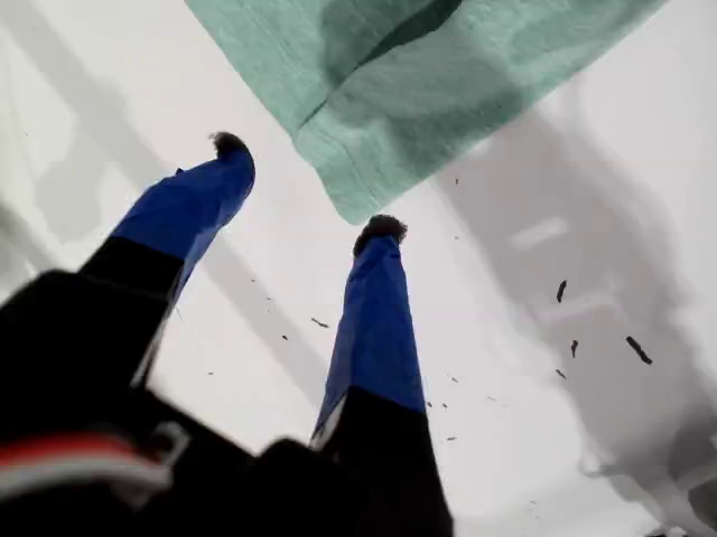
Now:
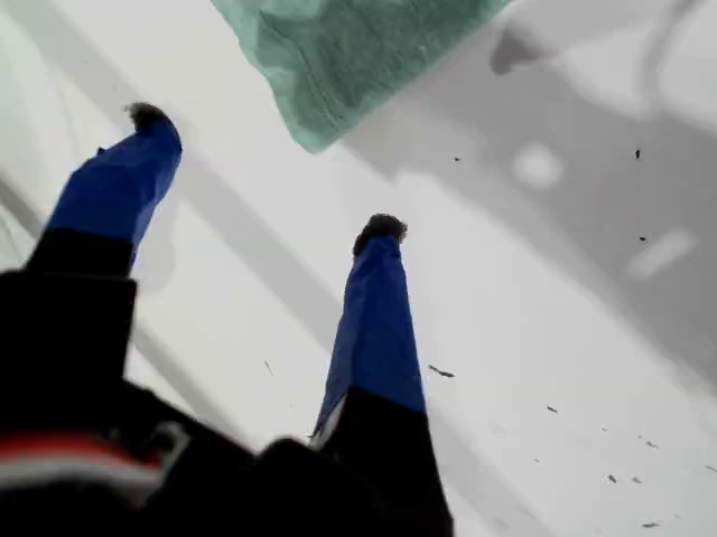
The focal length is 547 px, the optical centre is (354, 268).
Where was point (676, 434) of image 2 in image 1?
[480, 369]
